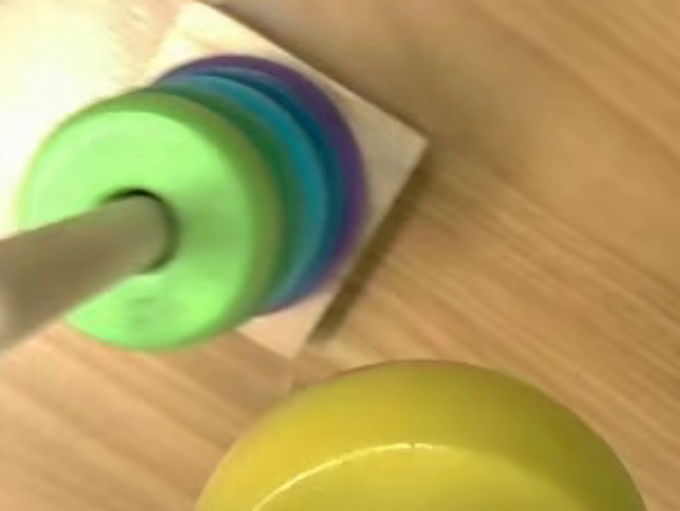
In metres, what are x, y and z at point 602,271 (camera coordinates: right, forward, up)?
(0.089, 0.291, -0.005)

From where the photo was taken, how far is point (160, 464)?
0.320 metres

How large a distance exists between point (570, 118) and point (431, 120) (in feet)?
0.150

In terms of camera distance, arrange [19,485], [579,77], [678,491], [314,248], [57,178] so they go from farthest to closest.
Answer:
[19,485], [678,491], [579,77], [314,248], [57,178]

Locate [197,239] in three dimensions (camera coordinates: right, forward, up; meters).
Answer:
(-0.028, 0.175, 0.003)

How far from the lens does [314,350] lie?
30.6 cm

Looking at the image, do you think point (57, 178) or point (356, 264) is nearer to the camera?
point (57, 178)

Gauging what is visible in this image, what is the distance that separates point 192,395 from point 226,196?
0.509 feet

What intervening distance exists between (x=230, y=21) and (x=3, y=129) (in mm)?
90

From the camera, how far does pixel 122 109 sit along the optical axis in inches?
6.79

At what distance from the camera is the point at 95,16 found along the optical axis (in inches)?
11.46

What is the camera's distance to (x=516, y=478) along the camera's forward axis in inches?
2.96

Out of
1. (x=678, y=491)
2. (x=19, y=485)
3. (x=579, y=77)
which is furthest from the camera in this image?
(x=19, y=485)

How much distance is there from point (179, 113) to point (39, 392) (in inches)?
7.09

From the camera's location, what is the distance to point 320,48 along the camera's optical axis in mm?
286

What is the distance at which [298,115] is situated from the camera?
231mm

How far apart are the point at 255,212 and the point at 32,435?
0.187 meters

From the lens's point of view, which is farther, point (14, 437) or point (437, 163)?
point (14, 437)

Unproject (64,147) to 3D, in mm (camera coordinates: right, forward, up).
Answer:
(-53, 174, 21)

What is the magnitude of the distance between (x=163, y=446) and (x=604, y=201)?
0.177 metres

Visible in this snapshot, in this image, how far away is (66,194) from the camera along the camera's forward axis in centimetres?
17.6

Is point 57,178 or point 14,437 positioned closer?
point 57,178

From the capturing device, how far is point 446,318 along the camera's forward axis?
0.982ft
